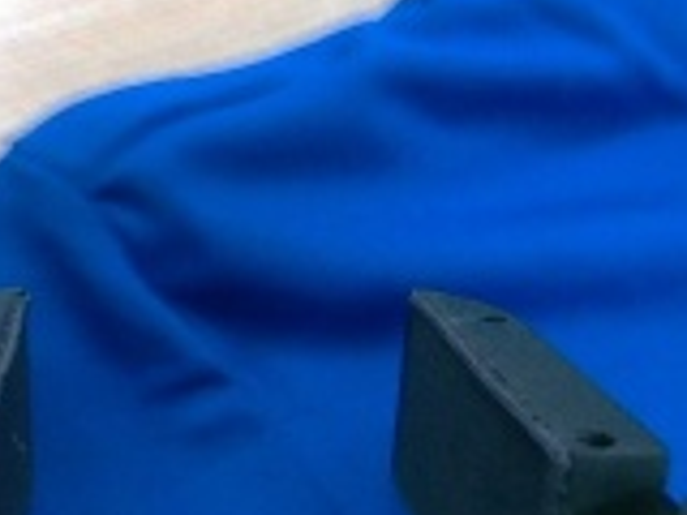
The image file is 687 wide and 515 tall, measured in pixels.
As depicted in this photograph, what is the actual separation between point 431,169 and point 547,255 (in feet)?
0.060

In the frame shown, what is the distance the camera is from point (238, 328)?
111mm

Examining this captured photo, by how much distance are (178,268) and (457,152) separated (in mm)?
42

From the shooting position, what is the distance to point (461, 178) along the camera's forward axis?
0.421 ft

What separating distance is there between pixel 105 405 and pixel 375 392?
0.100 ft

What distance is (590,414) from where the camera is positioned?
77mm

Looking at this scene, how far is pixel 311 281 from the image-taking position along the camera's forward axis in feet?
0.370

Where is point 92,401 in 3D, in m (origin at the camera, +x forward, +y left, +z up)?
(0.099, 0.027, -0.016)

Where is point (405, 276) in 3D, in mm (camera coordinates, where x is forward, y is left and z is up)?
(117, -7, -2)

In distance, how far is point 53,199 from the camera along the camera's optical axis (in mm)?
112

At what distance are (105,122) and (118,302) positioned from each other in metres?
0.034

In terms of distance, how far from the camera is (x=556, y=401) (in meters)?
0.078

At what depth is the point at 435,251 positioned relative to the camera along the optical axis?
0.393 feet

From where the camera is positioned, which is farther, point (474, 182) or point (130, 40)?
point (130, 40)

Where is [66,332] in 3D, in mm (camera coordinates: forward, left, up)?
(102, 31, -9)

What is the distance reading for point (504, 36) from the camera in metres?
0.143

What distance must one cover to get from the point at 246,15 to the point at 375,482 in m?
0.090

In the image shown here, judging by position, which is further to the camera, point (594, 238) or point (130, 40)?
point (130, 40)

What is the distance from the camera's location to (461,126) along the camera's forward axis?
132mm

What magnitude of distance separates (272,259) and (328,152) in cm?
2.0
